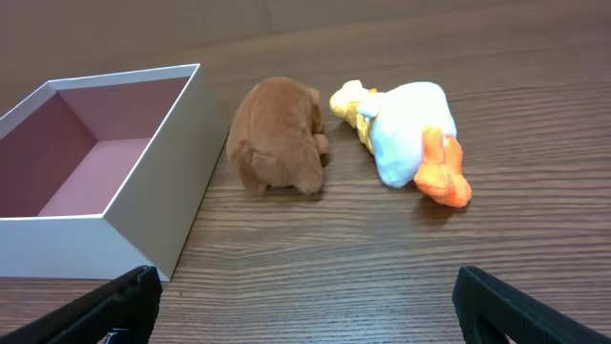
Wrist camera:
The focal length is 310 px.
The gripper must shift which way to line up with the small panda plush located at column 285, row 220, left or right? not in frame
